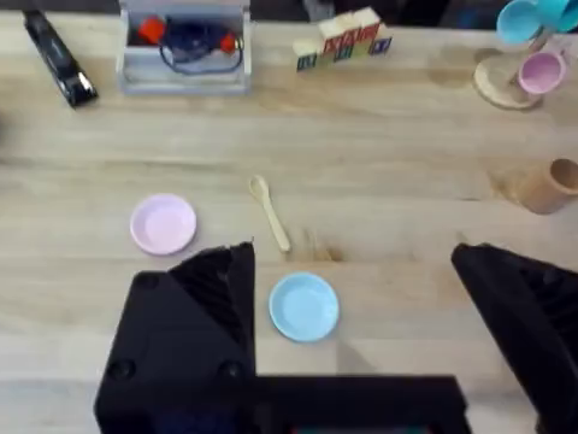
Query: Which is at less depth: the surface at (76, 282) or the surface at (420, 215)? Answer in JSON.
Result: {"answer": "surface at (76, 282)"}
Query: Which is at less depth: the surface at (487, 218) or the surface at (90, 311)? Answer in JSON.
Result: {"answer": "surface at (90, 311)"}
Query: Which is at less depth: the surface at (148, 212) or the surface at (475, 83)? Answer in JSON.
Result: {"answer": "surface at (148, 212)"}
Query: how far away is the surface at (172, 263) from the camera in this shot
Measure in meters. Answer in JSON.
Result: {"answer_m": 0.515}
